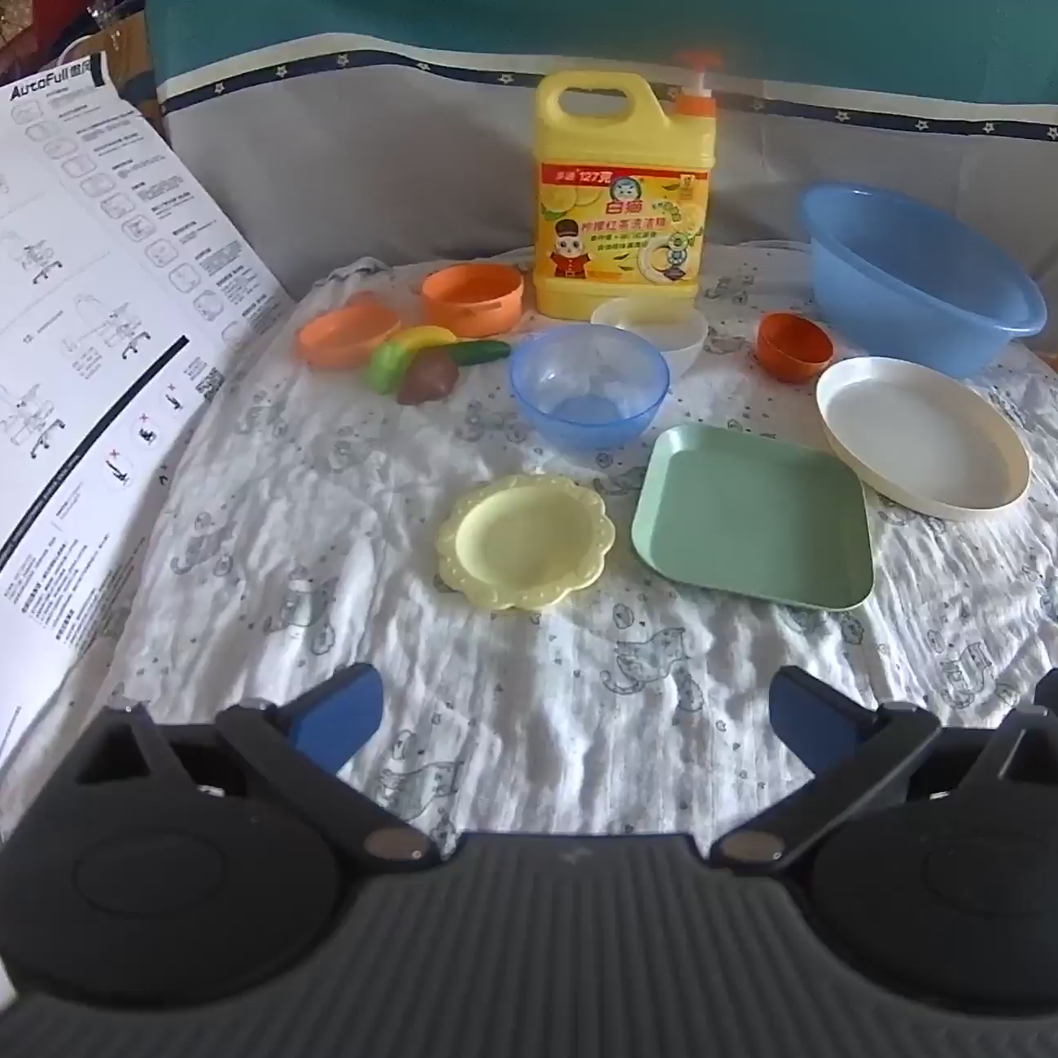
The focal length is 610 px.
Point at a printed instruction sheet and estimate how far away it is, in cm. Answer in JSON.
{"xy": [89, 299], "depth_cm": 38.5}
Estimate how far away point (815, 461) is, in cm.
38.6
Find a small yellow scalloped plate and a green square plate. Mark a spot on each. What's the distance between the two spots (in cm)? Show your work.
Small yellow scalloped plate: at (524, 541), depth ≈ 33.8 cm
Green square plate: at (741, 512), depth ≈ 36.0 cm
Difference in the image plane ≈ 13.1 cm
Depth difference = 36.0 − 33.8 = 2.2 cm
Total distance = √(difference in the image plane² + depth difference²) = √(13.1² + 2.2²) = 13.3 cm
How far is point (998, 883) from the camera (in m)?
0.045
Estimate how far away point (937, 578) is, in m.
0.323
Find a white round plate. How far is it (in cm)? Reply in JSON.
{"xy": [917, 435], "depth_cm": 42.3}
